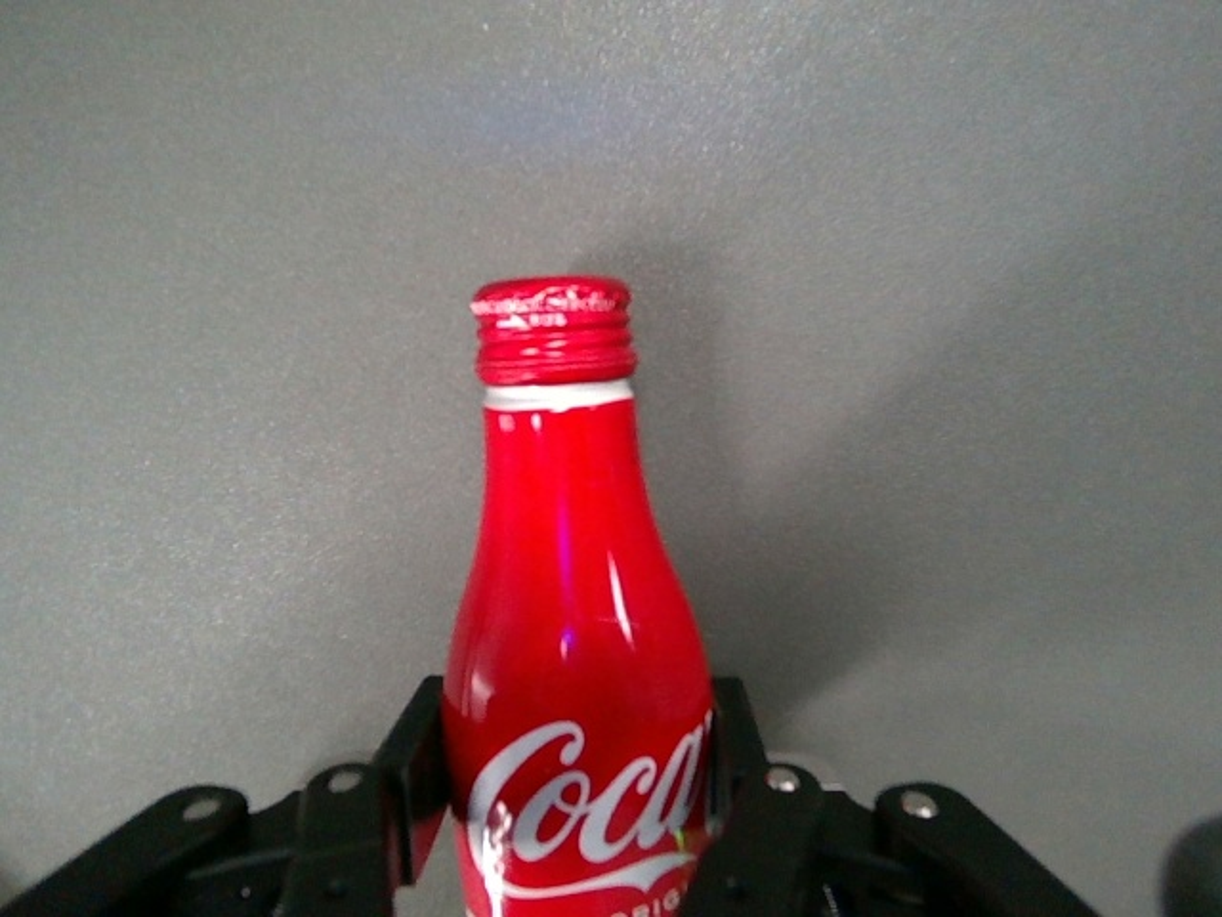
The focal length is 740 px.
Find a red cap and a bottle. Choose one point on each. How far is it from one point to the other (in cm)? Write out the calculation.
Red cap: pixel (548, 329), depth ~ 11.2 cm
Bottle: pixel (579, 696), depth ~ 11.1 cm
Difference across the image ~ 5.6 cm
Depth difference = 11.2 - 11.1 = 0.1 cm
Straight-line distance = sqrt(difference across the image**2 + depth difference**2) = sqrt(5.6**2 + 0.1**2) = 5.6 cm
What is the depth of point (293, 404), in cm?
16.0
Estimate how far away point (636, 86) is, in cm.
14.9
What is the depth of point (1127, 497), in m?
0.161
